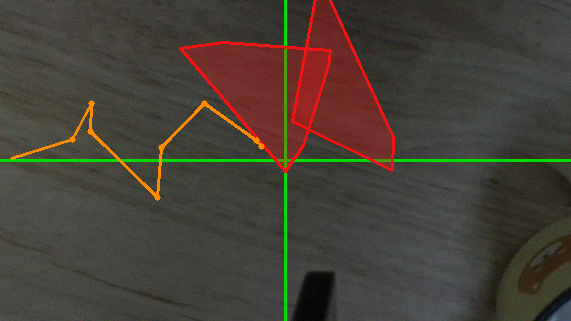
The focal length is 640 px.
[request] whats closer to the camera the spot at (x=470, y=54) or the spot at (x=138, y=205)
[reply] Of the spot at (x=470, y=54) and the spot at (x=138, y=205), the camera is closer to the spot at (x=470, y=54).
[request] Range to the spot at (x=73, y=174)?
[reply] From where the picture was taken, the spot at (x=73, y=174) is about 29.3cm away.
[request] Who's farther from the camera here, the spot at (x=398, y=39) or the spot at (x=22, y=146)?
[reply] In this photo, of the spot at (x=398, y=39) and the spot at (x=22, y=146), the more distant one is the spot at (x=22, y=146).
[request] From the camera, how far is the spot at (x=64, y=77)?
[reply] From the lens, the spot at (x=64, y=77) is about 28.7cm away.
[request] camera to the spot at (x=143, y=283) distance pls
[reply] Along the camera's viewing axis, the spot at (x=143, y=283) is 29.5cm out.
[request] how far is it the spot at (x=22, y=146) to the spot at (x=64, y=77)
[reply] Taking depth into account, the spot at (x=22, y=146) and the spot at (x=64, y=77) are 3.7cm apart.
